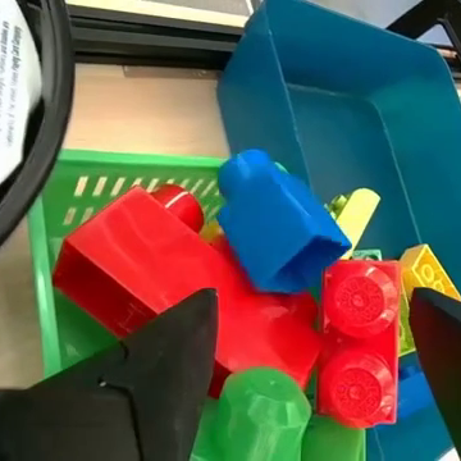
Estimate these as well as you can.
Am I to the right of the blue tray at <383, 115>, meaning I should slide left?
No
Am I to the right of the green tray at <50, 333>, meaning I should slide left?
Yes
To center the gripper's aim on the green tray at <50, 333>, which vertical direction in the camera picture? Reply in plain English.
Nudge it down.
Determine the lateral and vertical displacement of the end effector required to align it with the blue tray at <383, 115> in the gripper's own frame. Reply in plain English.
Move the gripper 78 mm to the right and 29 mm up.
